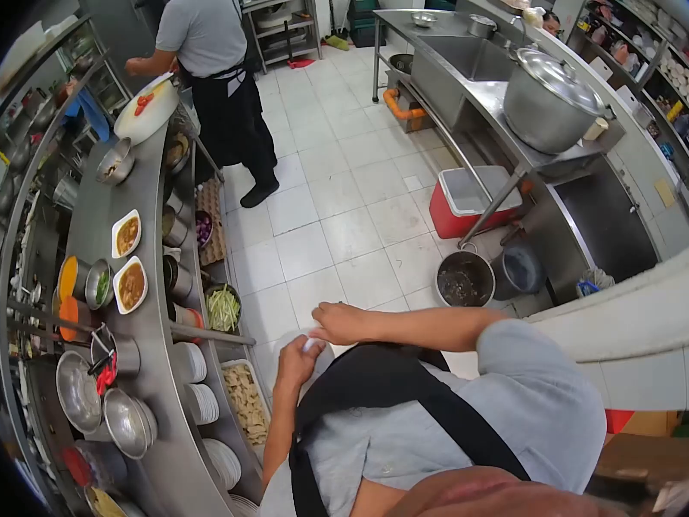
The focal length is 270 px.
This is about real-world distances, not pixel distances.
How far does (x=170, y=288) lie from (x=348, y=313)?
765mm

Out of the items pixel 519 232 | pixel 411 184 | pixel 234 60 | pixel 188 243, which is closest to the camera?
pixel 234 60

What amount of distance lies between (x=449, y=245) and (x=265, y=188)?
118.5cm

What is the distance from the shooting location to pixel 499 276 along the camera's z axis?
1215 millimetres

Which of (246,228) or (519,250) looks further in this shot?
(246,228)

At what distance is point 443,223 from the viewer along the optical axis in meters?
1.345

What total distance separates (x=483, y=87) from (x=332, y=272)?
121.7cm

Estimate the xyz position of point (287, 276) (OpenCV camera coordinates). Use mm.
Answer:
(-328, 105, 1505)

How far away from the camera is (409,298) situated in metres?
1.411

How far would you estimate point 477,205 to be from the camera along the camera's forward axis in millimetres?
1471

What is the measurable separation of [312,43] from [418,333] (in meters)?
2.824

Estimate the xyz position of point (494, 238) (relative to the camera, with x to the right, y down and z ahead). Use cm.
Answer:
(91.9, -11.7, 145.3)

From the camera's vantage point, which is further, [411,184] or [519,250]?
[411,184]

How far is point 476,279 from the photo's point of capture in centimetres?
136.5

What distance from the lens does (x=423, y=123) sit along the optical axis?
1.723 meters

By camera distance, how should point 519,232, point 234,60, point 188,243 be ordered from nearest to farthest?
point 234,60, point 188,243, point 519,232

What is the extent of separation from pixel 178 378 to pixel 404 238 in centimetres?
130.7

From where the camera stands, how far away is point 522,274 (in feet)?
4.167

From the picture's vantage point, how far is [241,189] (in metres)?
1.715

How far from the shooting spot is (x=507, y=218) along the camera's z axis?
1.392m

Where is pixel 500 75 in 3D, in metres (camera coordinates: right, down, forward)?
(0.791, -0.949, 0.959)

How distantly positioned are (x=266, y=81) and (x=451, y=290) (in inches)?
96.90

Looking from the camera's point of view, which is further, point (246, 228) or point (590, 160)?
point (246, 228)
